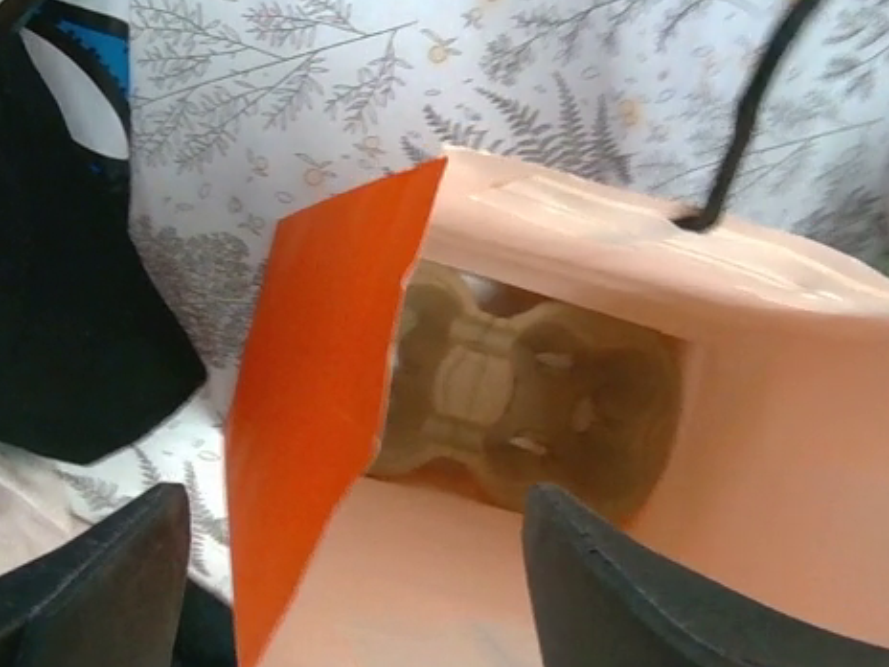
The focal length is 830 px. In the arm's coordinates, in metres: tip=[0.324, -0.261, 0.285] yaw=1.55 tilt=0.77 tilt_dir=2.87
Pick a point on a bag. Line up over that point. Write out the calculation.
Bag: at (866, 407)
Going straight down, the gripper lands at: (238, 351)
Gap right in the picture ≈ 0.176 m
Gap up in the picture ≈ -0.001 m
Picture right, in the arm's axes = (cos(yaw), sin(yaw)) = (cos(1.55), sin(1.55)) = (0.021, 1.000)
Picture up, in the arm's axes = (-sin(yaw), cos(yaw)) = (-1.000, 0.021)
Move = gap right × picture right + gap up × picture up = 0.176 × (0.021, 1.000) + (-0.001) × (-1.000, 0.021) = (0.005, 0.176) m
Target = tip + move = (0.324, -0.261) + (0.005, 0.176) = (0.329, -0.085) m
Length of the move = √(0.005² + 0.176²) = 0.176 m
Lined up before the move (within 0.02 m)? 0.176 ≥ 0.02, so no
